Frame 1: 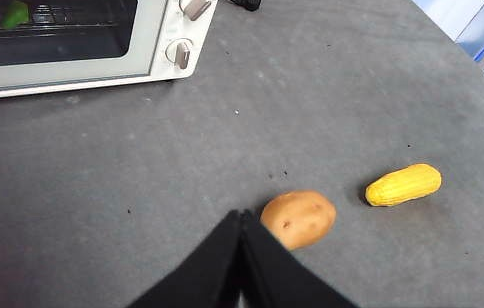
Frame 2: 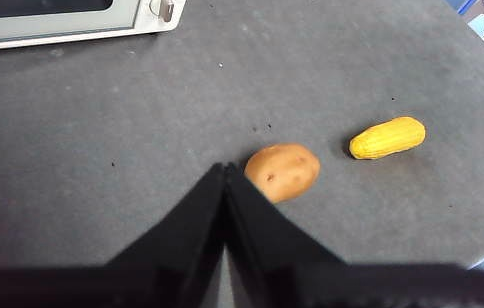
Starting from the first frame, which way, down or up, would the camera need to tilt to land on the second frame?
down

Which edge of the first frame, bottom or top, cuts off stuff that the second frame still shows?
bottom

